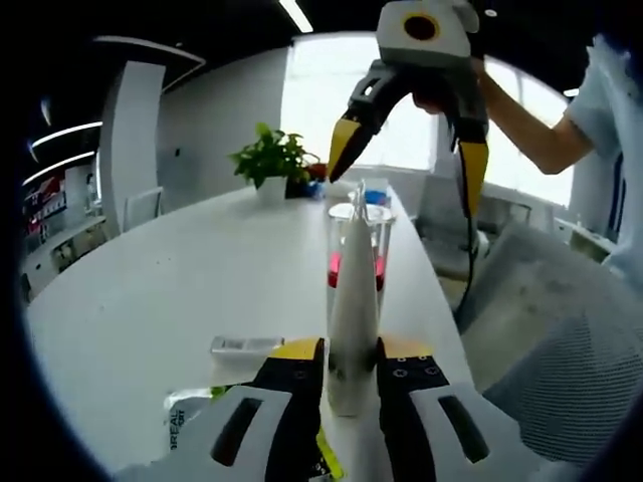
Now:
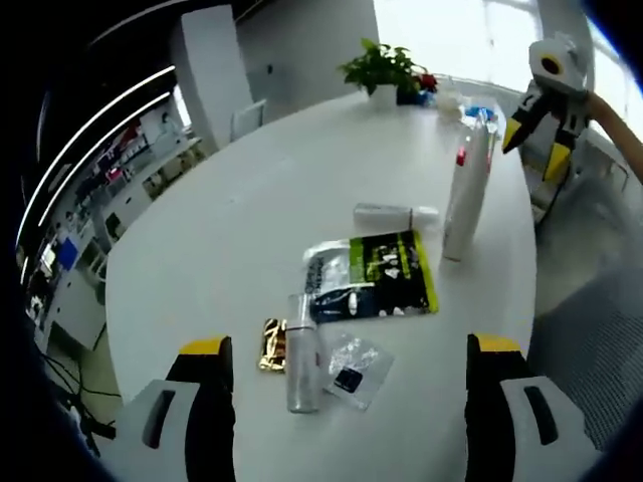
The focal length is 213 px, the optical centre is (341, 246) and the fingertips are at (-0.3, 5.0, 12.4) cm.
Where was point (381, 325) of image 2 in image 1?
out of view
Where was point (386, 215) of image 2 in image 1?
[248, 355]
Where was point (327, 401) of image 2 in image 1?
out of view
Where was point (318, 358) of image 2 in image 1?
out of view
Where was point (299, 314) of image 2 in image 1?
out of view
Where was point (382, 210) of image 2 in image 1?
[243, 348]
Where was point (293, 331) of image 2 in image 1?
out of view
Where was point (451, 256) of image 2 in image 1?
[345, 414]
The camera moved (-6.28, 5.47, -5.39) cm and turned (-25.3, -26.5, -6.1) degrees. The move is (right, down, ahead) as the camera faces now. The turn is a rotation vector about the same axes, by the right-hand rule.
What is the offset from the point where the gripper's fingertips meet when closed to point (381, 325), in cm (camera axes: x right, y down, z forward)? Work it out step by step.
Match in image 1: out of view, so can't triangulate
Depth by eye ≈ 20.9 cm
Right of the camera ≈ 4.1 cm
Down from the camera ≈ 8.2 cm
From the fingertips = (right, down, depth) − fingertips = (4.1, 8.2, 20.9) − (-0.3, 5.0, 12.4) = (4.4, 3.2, 8.5) cm
Is that point where the fingertips would close? no
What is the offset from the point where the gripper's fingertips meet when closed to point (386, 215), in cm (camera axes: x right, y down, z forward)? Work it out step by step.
Match in image 1: (248, 355)
Lens distortion: too large to triangulate
Depth by eye ≈ 28.5 cm
Right of the camera ≈ 6.1 cm
Down from the camera ≈ -4.3 cm
From the fingertips = (right, down, depth) − fingertips = (6.1, -4.3, 28.5) − (-0.3, 5.0, 12.4) = (6.4, -9.3, 16.1) cm
Is that point where the fingertips would close? no
